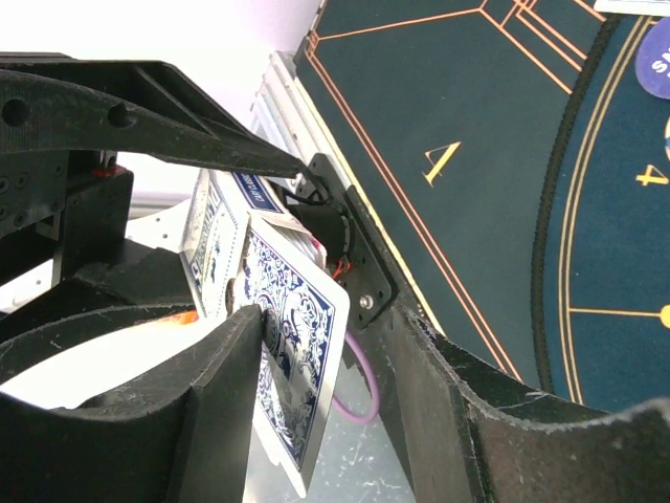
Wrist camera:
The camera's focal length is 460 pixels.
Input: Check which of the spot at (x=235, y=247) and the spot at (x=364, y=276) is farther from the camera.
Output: the spot at (x=364, y=276)
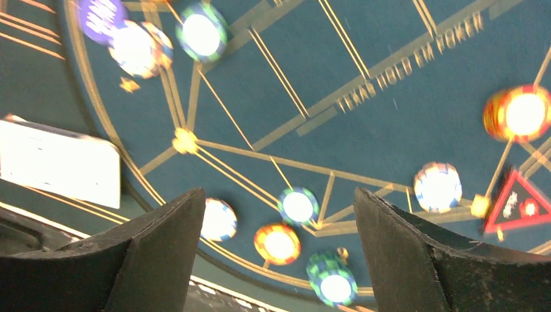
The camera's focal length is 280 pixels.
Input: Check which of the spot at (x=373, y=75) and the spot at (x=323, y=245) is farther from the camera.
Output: the spot at (x=323, y=245)
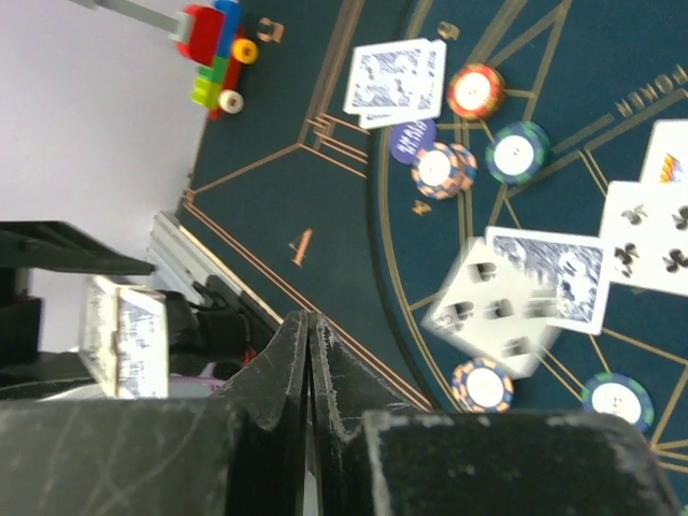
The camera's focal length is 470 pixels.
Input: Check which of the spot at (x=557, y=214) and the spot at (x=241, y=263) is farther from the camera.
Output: the spot at (x=241, y=263)
